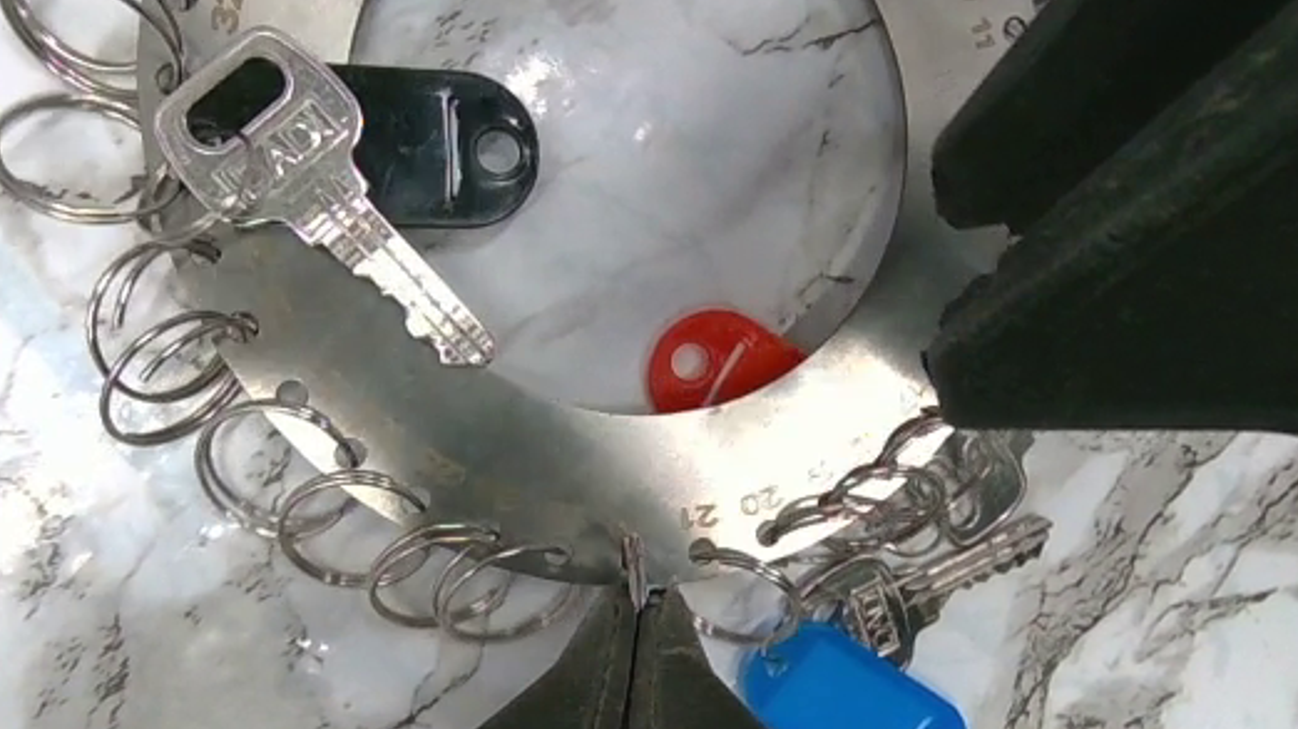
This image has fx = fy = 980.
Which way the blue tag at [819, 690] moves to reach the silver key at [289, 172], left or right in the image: left.
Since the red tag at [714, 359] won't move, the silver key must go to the right in the image to meet it.
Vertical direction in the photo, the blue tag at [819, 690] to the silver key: up.
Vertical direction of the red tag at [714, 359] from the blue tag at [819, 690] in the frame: up
